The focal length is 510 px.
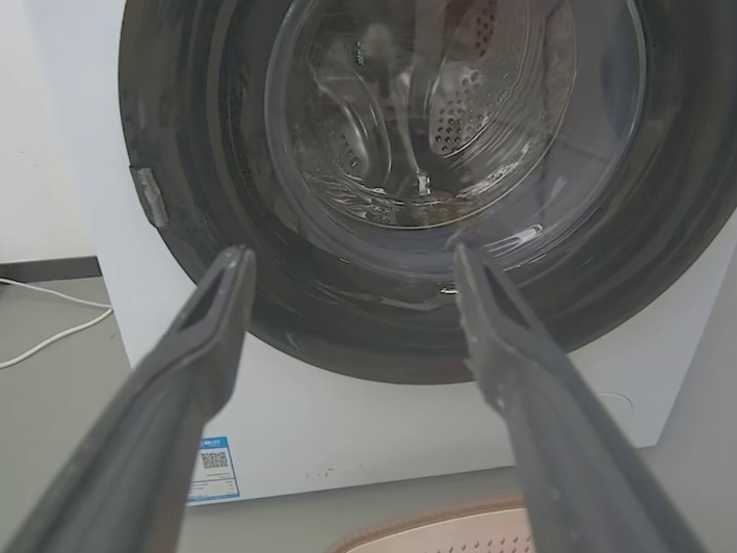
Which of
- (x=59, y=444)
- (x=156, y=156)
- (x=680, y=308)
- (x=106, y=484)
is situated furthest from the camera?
(x=59, y=444)

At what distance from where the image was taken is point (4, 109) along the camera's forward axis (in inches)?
35.87

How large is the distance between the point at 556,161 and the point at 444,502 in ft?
1.445

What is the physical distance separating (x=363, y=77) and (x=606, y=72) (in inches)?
8.06

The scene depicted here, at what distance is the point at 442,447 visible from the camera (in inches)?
25.18

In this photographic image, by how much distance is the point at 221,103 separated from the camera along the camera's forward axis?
37.0 cm

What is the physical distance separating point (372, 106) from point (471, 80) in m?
0.092

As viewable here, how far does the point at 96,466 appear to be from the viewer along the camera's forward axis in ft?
0.228

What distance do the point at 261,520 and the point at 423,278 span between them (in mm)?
395

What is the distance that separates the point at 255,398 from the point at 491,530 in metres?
0.269

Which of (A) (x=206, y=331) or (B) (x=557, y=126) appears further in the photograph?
(B) (x=557, y=126)

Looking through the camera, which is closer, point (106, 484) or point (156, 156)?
point (106, 484)

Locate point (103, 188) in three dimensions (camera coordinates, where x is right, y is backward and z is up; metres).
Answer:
(-0.215, -0.406, 0.071)

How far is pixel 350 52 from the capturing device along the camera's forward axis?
408 millimetres

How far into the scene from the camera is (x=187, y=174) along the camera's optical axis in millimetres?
383

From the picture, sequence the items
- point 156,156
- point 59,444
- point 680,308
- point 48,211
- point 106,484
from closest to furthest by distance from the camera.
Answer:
point 106,484
point 156,156
point 680,308
point 59,444
point 48,211

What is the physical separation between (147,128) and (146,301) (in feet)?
0.577

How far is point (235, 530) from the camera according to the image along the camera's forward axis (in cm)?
65.0

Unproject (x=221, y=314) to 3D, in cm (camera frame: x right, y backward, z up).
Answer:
(-2.7, -9.3, -0.7)

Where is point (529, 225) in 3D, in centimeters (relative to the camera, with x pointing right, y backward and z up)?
(15.5, -48.6, 5.0)

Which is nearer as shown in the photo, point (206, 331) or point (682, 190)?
point (206, 331)

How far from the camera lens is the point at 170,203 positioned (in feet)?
1.281

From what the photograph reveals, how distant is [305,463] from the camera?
0.625 metres
